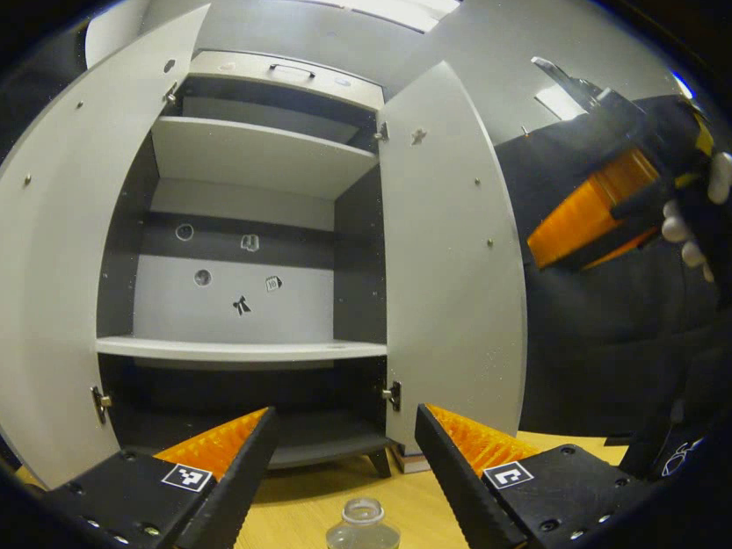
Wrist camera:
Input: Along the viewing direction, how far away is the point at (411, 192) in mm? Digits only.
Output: 446
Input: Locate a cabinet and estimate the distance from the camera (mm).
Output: (251, 229), 624 mm
